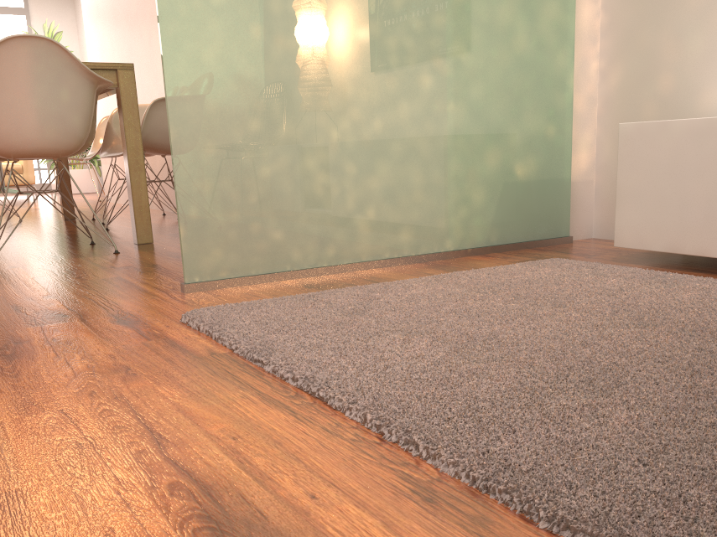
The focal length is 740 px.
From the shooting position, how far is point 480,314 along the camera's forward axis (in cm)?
164

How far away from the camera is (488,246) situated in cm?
275

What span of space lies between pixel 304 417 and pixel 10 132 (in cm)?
242

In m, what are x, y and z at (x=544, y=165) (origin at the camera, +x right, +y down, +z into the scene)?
(0.71, -0.39, 2.85)

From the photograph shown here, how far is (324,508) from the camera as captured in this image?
31.7 inches

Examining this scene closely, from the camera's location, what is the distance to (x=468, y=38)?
2607 mm

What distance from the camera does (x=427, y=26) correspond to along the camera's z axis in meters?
2.52

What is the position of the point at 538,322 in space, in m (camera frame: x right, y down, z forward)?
(0.38, 0.11, 1.54)

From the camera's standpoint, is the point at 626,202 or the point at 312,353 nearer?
the point at 312,353

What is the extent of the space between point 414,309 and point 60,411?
824 mm

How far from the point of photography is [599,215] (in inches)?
120

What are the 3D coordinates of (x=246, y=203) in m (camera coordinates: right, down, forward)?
(-0.34, -0.19, 2.26)

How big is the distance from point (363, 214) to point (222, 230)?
1.61 feet

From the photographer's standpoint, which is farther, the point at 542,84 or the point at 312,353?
the point at 542,84

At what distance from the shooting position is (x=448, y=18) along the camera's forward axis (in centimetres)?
256

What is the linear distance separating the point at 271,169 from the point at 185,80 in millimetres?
350

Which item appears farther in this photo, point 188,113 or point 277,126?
point 277,126

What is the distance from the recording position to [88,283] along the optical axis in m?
2.45

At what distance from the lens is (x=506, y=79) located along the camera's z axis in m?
2.71

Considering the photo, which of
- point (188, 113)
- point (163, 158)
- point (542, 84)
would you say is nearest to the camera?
point (188, 113)

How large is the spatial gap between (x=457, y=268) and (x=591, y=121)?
1.02 meters

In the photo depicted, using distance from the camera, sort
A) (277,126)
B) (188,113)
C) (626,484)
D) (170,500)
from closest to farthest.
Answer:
1. (626,484)
2. (170,500)
3. (188,113)
4. (277,126)

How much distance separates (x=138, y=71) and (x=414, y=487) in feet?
18.7
